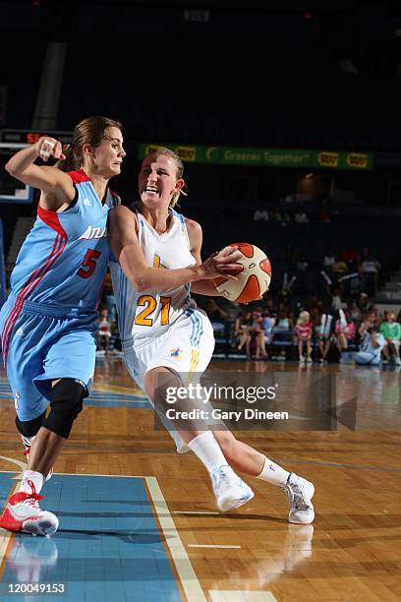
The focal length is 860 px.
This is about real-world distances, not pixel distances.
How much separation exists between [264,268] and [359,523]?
59.8 inches

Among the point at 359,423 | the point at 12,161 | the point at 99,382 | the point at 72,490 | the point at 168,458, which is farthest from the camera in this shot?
the point at 99,382

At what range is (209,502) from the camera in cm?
508

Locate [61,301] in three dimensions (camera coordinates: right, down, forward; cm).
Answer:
(-68, 0, 420)

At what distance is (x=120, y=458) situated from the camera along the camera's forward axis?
6453 millimetres

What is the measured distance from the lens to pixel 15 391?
4.32 meters

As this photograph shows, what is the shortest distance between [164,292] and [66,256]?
20.5 inches

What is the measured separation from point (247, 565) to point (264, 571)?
118 mm

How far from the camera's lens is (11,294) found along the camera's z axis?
434 centimetres

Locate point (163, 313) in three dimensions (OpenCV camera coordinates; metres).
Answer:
(-0.18, 0.06, 4.32)

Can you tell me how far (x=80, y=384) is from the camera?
13.4ft

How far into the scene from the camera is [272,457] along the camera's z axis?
22.0 feet

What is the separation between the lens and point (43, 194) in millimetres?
4012

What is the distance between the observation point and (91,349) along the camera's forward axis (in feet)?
13.9

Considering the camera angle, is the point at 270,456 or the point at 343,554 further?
the point at 270,456

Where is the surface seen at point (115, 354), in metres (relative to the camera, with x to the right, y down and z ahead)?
(-2.00, 1.26, 20.30)

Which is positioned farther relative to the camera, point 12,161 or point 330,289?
point 330,289

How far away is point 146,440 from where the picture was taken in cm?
746

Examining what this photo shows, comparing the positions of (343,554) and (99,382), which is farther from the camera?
(99,382)

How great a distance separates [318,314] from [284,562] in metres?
17.9

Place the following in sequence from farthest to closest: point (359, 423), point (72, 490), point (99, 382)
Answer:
point (99, 382)
point (359, 423)
point (72, 490)

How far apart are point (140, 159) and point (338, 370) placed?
47.9ft

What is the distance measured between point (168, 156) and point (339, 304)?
62.6 ft
